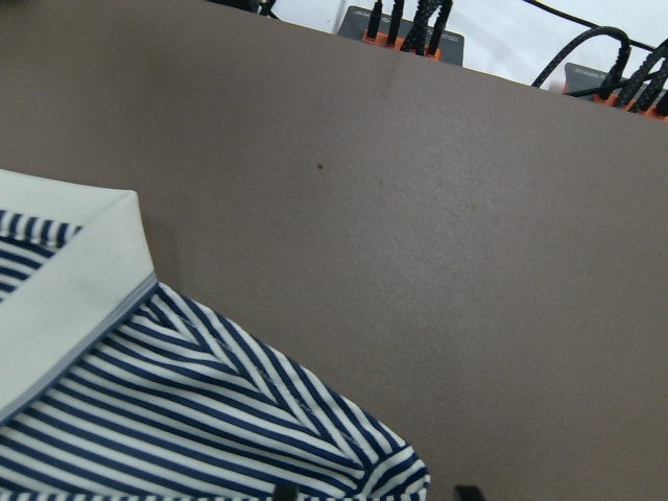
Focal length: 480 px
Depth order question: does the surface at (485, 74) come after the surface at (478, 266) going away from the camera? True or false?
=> True
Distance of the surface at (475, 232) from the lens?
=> 23.1 cm
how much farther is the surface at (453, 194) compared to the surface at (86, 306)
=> 4.3 cm
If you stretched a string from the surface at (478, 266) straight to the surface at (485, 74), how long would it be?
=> 11.1 cm
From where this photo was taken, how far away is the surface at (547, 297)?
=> 22.3 cm
